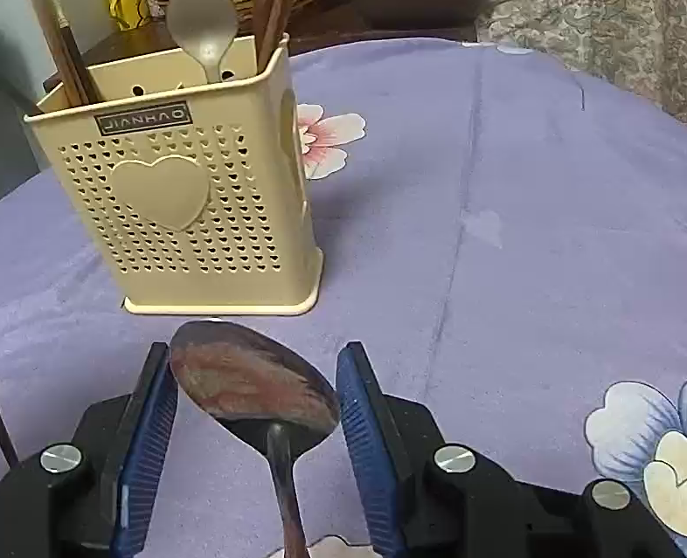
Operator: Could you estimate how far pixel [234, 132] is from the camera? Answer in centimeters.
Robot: Around 24.3cm.
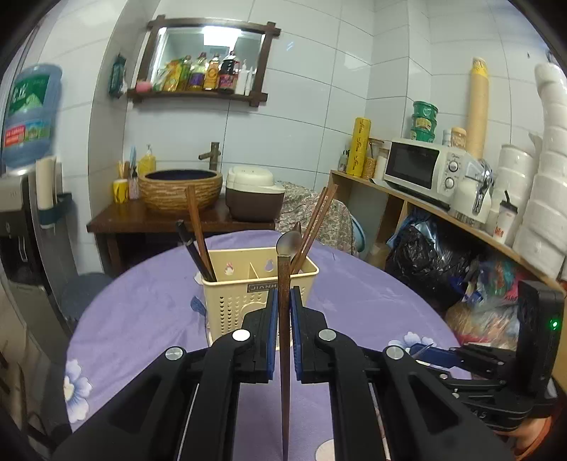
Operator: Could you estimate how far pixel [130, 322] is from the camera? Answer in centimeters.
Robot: Around 29.1cm.
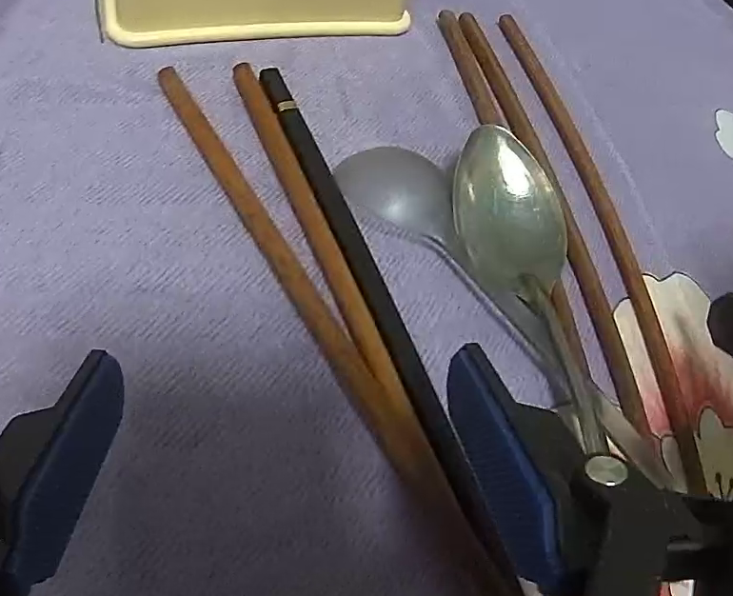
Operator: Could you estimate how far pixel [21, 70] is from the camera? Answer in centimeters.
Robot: Around 17.2cm.
